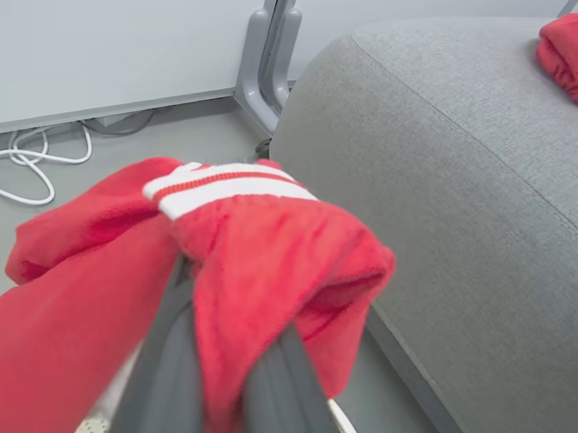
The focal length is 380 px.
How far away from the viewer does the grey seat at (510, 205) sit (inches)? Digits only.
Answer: 13.4
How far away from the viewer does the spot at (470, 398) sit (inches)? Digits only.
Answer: 15.4
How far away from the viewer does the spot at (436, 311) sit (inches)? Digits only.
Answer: 15.9
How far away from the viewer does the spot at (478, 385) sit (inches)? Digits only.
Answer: 15.0
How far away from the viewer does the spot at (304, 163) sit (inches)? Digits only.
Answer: 20.5
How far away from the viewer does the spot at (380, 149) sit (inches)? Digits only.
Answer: 16.4
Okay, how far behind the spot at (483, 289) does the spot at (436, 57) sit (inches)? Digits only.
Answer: 2.6
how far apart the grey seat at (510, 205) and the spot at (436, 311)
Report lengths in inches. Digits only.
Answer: 5.0
